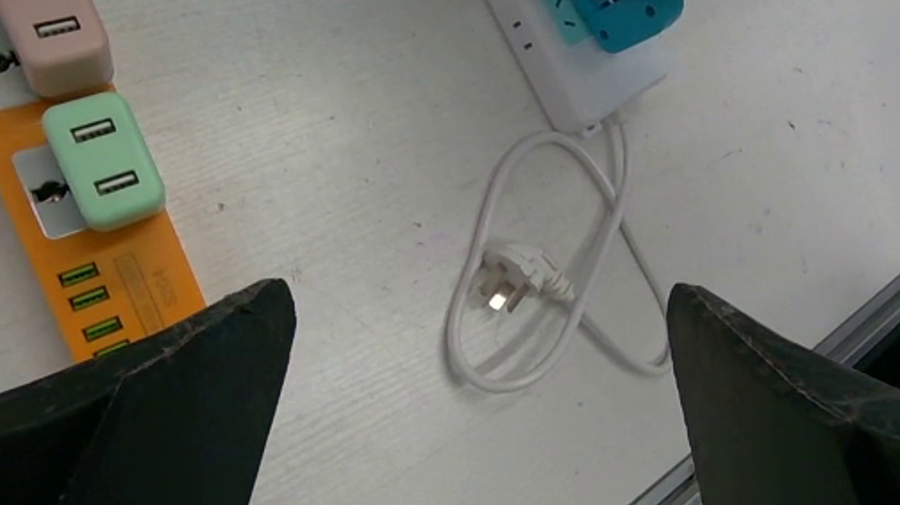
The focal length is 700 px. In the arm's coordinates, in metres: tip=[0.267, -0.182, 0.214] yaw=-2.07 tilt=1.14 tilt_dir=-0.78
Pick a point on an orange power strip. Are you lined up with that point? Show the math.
Orange power strip: pixel (138, 273)
Going straight down, the gripper lands at: (264, 322)
Offset right in the image ~ -0.055 m
Offset up in the image ~ 0.017 m
Image right, in the arm's axes = (cos(yaw), sin(yaw)) = (cos(-2.07), sin(-2.07)) = (-0.479, -0.878)
Image up, in the arm's axes = (-sin(yaw), cos(yaw)) = (0.878, -0.479)
Move = offset right * image right + offset up * image up = -0.055 * (-0.479, -0.878) + 0.017 * (0.878, -0.479) = (0.041, 0.040) m
Goal = tip + move = (0.267, -0.182) + (0.041, 0.040) = (0.308, -0.142) m
Length of the move = sqrt(0.041**2 + 0.040**2) = 0.057 m
Lined up (within 0.02 m)? 0.057 >= 0.02, so no
